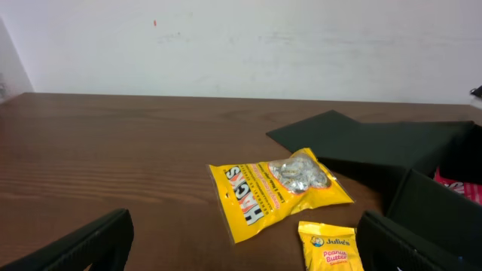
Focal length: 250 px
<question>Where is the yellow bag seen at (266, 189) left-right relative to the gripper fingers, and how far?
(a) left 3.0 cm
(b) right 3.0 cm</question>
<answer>b</answer>
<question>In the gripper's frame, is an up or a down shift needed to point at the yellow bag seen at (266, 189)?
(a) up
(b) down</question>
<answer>b</answer>
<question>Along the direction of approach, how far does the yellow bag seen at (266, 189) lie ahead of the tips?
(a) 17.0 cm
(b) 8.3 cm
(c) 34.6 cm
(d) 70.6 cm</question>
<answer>a</answer>
